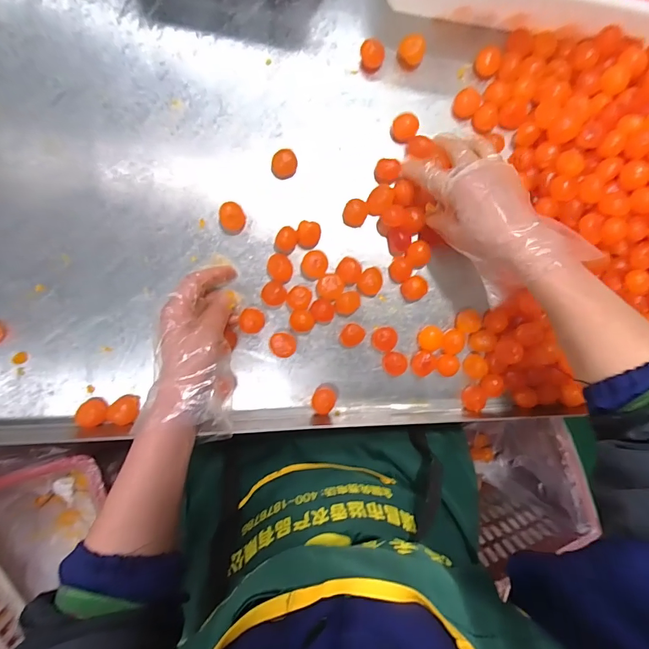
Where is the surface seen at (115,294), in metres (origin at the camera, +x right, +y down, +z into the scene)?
(-0.234, -0.033, 0.465)

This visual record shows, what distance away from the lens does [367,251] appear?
0.477m

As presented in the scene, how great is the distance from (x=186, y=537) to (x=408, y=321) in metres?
0.422

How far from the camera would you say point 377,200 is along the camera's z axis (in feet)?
1.520

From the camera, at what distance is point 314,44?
18.02 inches

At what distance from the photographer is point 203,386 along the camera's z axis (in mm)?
383

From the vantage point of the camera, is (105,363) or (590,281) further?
(105,363)

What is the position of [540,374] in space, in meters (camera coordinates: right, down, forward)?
(0.274, 0.063, 0.474)

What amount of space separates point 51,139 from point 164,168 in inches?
4.56

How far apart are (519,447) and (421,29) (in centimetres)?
72.6

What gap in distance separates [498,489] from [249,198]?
30.73 inches

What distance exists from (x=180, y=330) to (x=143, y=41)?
321 millimetres

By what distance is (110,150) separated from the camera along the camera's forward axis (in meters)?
0.453

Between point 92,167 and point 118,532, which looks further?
point 92,167

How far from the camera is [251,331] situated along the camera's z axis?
0.455 m

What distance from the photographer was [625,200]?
0.404 meters

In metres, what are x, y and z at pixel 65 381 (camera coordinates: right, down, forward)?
(-0.293, 0.066, 0.470)

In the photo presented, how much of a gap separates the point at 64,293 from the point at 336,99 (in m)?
0.379

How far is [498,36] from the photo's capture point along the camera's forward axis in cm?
46.9

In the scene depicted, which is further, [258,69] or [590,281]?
[258,69]

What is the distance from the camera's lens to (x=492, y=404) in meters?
0.500
